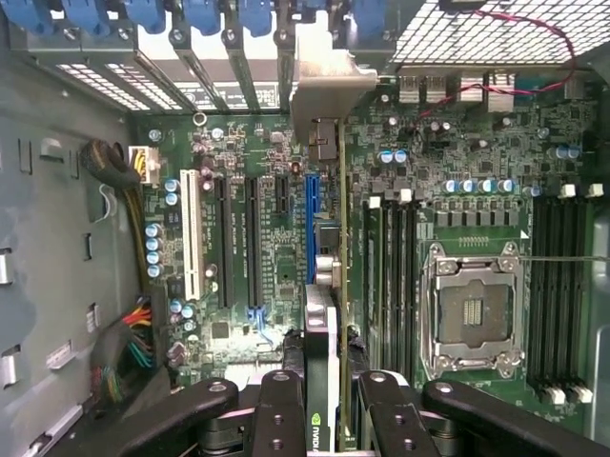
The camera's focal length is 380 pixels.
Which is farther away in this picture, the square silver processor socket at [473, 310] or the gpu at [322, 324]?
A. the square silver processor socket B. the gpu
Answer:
A
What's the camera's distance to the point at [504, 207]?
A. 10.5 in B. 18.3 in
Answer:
A
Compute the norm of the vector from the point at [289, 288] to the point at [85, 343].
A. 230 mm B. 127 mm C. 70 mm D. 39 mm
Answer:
B
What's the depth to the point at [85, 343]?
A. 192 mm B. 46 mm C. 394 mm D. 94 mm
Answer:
A
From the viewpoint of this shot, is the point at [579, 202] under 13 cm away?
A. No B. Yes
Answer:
A
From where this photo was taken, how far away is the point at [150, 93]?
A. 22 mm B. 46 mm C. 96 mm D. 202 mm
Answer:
D
